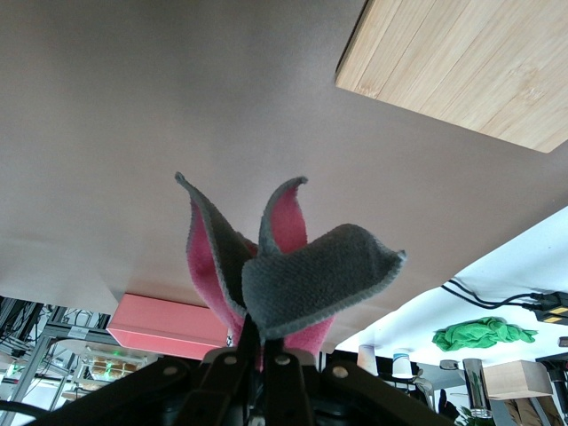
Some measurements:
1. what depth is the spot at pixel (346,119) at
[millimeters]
The range from the camera to the spot at pixel (346,119) is 354 millimeters.
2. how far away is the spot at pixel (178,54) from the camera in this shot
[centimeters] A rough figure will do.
In camera coordinates, the spot at pixel (178,54) has a depth of 31 centimeters.
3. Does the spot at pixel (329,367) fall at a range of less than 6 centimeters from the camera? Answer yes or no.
no
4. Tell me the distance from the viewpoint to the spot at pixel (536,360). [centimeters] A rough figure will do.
In camera coordinates, the spot at pixel (536,360) has a depth of 106 centimeters.
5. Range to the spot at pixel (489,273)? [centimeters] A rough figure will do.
Looking through the camera, the spot at pixel (489,273) is about 62 centimeters away.
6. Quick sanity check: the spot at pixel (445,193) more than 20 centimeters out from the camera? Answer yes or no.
yes
